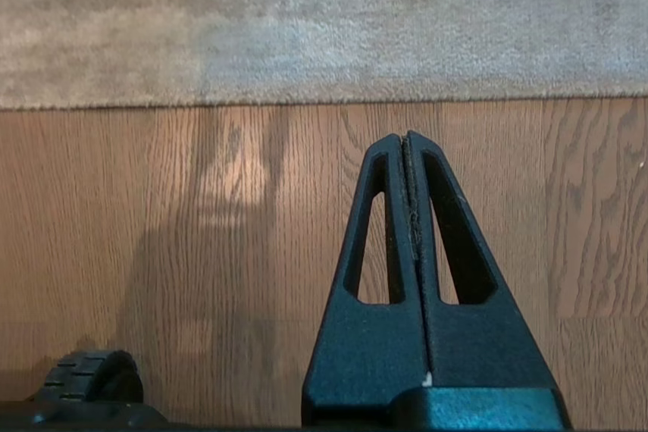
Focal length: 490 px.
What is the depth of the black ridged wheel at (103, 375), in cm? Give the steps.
Real size: about 10.0 cm
Edge pixels: (47, 374), (139, 377)
Apparent size = sqrt((139 - 47)^2 + (377 - 374)^2) = 92 px
Distance = focal length * real size / apparent size = 490 * 10.0 / 92 = 53.3 cm
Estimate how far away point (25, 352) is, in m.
0.61
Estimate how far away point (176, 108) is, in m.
0.61
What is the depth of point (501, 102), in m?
0.60
